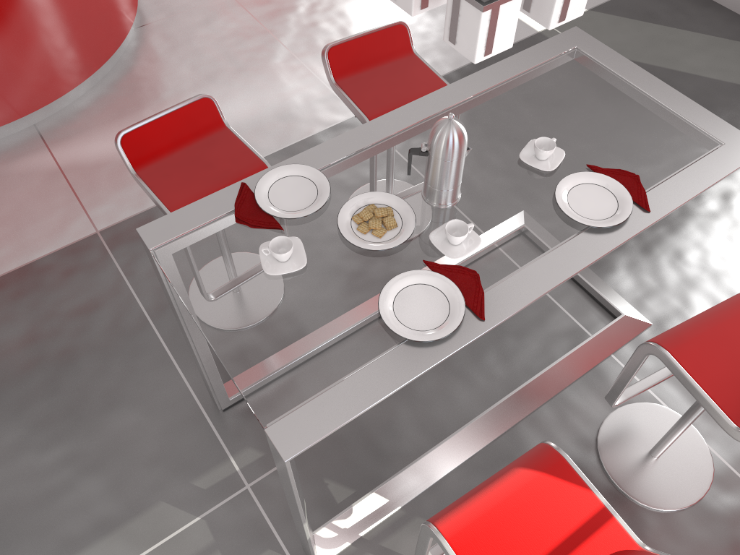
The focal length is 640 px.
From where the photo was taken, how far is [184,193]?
86.2 inches

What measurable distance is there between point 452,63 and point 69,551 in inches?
125

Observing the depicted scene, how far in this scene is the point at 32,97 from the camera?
11.1 feet

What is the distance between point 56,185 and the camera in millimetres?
3245

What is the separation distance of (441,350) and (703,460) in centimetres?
146

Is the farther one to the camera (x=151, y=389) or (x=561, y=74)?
(x=151, y=389)

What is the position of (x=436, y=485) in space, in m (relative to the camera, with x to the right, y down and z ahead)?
(0.24, 0.76, 2.34)

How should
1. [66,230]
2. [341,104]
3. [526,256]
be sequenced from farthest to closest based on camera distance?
[341,104] > [66,230] > [526,256]

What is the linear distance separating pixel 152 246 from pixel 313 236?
43cm

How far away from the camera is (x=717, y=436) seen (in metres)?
2.45

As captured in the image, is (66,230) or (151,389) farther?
(66,230)

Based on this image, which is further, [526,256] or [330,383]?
[526,256]

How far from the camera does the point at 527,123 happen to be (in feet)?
6.60

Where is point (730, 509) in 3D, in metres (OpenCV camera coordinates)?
(1.28, 0.83, 2.28)

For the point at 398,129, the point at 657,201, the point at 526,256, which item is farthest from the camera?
the point at 398,129

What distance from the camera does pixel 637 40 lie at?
4.00 metres

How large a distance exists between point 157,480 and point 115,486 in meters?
0.15

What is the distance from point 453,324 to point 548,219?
458mm

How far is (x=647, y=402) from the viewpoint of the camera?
8.27 feet

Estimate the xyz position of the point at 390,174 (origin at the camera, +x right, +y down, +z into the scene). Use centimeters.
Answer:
(6, -30, 188)

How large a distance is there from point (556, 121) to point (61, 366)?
6.98 feet

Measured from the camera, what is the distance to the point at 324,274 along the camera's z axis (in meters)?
1.66

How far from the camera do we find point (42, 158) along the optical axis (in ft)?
11.0
